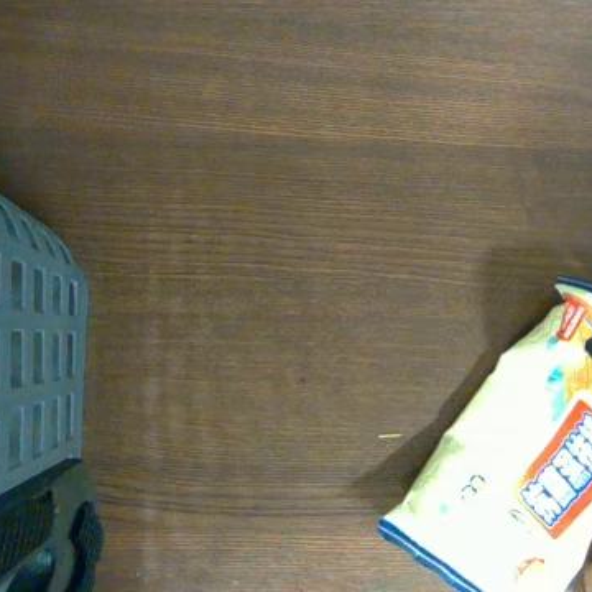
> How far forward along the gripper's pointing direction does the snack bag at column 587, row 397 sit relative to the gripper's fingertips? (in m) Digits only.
0.21
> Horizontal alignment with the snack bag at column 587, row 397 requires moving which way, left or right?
right
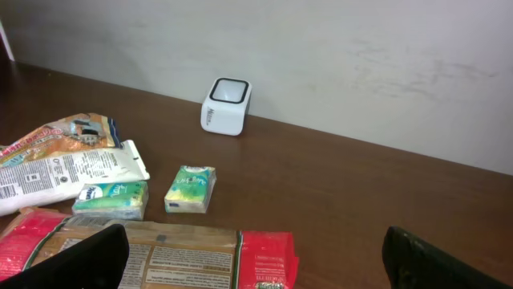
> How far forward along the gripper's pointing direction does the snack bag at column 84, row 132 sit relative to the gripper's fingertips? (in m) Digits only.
0.27
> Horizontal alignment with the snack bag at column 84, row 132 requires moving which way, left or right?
left
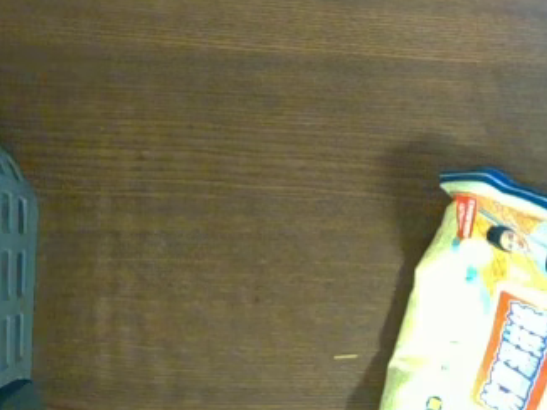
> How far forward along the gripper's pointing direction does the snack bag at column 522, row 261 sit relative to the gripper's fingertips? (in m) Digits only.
0.22
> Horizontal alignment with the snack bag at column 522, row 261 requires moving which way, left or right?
right
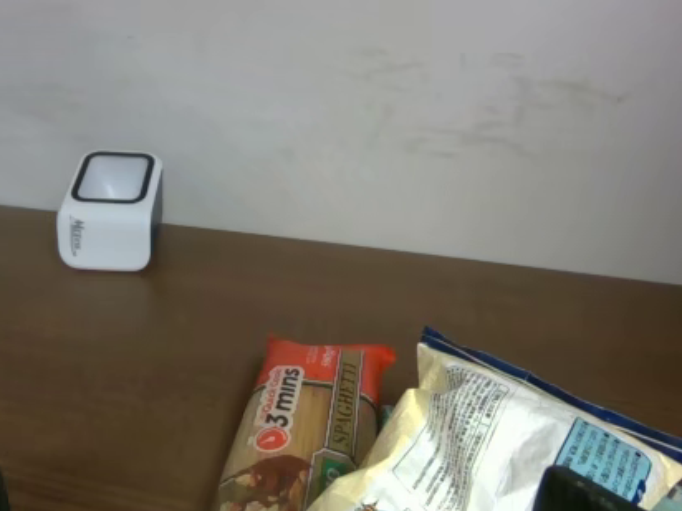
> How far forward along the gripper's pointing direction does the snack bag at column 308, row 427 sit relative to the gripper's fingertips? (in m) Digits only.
0.17
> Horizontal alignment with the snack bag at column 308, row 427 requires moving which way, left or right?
right
